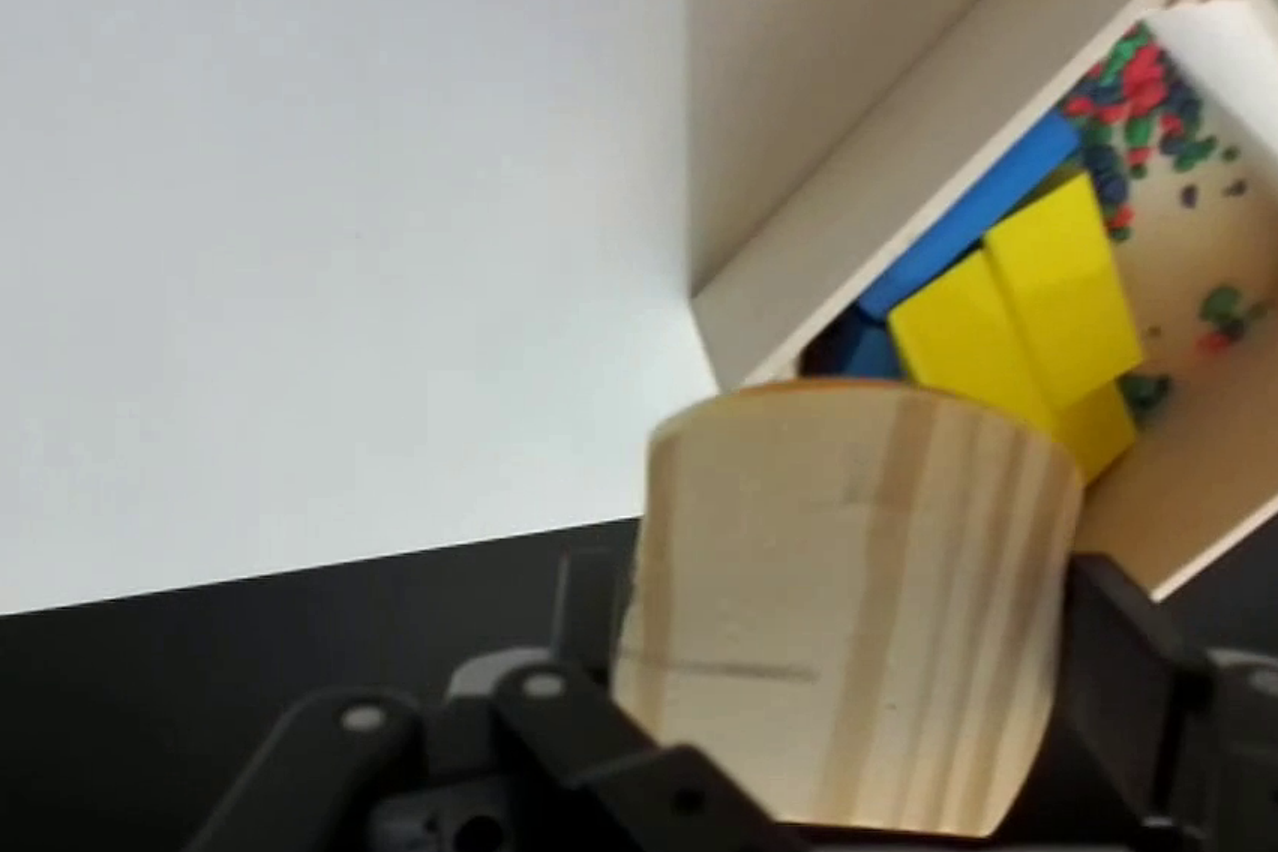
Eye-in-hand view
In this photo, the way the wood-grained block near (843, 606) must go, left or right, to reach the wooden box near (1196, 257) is right.
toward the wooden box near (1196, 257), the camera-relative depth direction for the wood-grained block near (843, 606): farther
